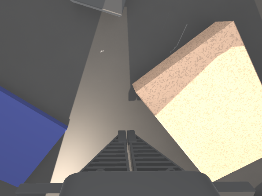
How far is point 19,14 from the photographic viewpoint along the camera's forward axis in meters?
0.104

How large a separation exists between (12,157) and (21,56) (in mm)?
102

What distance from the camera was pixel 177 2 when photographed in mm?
118

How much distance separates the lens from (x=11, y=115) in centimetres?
12.8

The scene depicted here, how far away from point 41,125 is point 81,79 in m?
0.056

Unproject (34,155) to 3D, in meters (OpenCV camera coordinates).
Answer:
(-0.096, 0.056, 0.148)

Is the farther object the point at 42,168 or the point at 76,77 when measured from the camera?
the point at 42,168

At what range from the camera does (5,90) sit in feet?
0.401

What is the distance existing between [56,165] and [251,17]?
21.5cm

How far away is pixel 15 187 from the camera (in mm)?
169

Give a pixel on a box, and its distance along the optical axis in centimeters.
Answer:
[213, 102], 13.2 centimeters

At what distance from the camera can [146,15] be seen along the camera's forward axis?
0.387ft

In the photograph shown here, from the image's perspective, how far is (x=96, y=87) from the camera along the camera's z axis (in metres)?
0.135

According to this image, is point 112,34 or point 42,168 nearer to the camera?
point 112,34

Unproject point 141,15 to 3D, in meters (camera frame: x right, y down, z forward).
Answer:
(0.007, -0.060, 0.117)

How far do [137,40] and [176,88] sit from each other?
46 millimetres

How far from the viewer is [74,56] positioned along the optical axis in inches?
4.78
